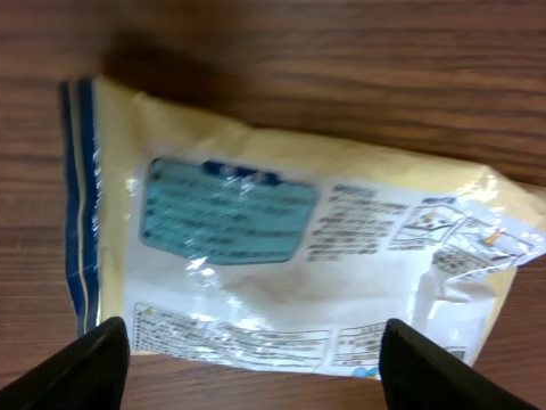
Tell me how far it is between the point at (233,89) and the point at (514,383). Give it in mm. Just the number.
307
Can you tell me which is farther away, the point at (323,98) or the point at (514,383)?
point at (514,383)
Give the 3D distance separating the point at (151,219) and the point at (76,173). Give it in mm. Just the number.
35
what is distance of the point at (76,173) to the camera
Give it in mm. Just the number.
144
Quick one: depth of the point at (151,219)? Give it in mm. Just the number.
146
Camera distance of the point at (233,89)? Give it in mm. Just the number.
141
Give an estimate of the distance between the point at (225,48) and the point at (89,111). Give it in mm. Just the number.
54
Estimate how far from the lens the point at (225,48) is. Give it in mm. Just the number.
133
